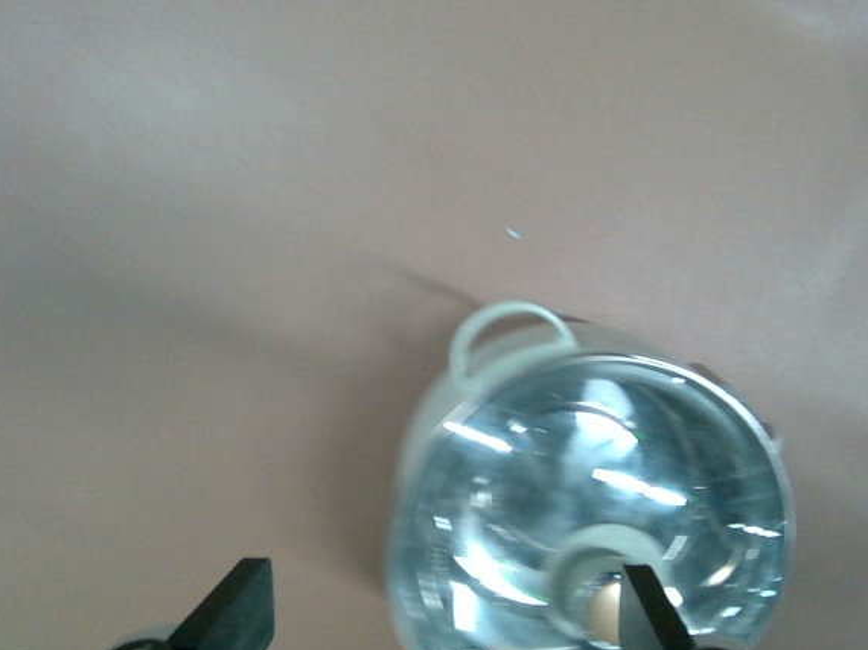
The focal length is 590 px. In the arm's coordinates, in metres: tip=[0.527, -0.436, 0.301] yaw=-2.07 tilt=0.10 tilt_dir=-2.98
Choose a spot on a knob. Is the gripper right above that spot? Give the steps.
Knob: at (600, 609)
Going straight down, the gripper lands at: (447, 431)
Gap right in the picture ≈ 0.073 m
Gap up in the picture ≈ -0.077 m
Picture right, in the arm's axes = (cos(yaw), sin(yaw)) = (cos(-2.07), sin(-2.07)) = (-0.479, -0.878)
Picture up, in the arm's axes = (-sin(yaw), cos(yaw)) = (0.878, -0.479)
Move = gap right · picture right + gap up · picture up = 0.073 · (-0.479, -0.878) + (-0.077) · (0.878, -0.479) = (-0.103, -0.027) m
Goal = tip + move = (0.527, -0.436) + (-0.103, -0.027) = (0.424, -0.463) m
Length of the move = √((-0.103)² + (-0.027)²) = 0.106 m
Lined up (within 0.02 m)? 0.106 ≥ 0.02, so no
